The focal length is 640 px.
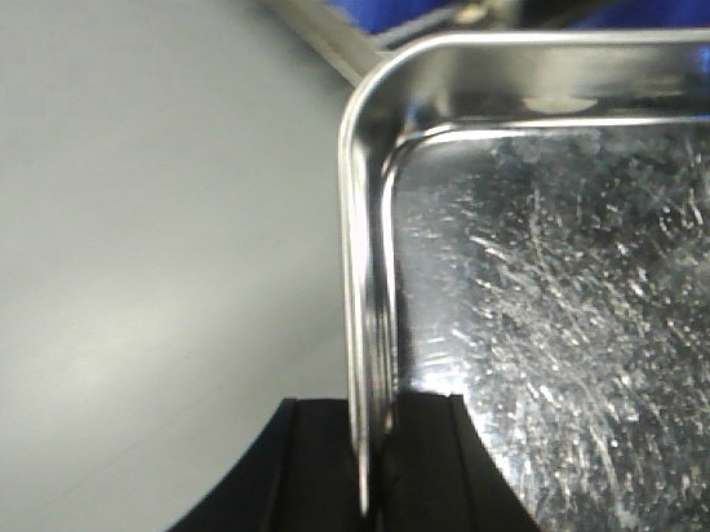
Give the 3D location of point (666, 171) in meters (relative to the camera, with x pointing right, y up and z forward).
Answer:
(0.071, 0.022, 0.146)

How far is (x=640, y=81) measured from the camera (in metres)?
0.15

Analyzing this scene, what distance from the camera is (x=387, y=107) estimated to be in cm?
14.9

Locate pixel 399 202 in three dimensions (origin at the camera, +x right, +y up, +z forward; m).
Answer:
(0.010, 0.015, 0.145)

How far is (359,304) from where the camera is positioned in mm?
127

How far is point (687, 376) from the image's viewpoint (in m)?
0.14

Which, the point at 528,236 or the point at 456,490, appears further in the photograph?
the point at 528,236

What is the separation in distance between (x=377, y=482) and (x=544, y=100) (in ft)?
0.32

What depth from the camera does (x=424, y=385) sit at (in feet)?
0.45

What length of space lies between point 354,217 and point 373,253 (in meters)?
0.01

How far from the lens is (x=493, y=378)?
134mm

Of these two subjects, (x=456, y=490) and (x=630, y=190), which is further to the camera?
(x=630, y=190)

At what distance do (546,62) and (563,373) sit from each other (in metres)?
0.07

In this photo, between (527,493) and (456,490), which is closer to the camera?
(456,490)

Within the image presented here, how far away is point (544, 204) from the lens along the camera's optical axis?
14.3cm

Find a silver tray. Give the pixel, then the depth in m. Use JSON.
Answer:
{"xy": [584, 309], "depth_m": 0.138}

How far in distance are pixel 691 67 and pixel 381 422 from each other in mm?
117

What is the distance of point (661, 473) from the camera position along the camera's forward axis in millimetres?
132
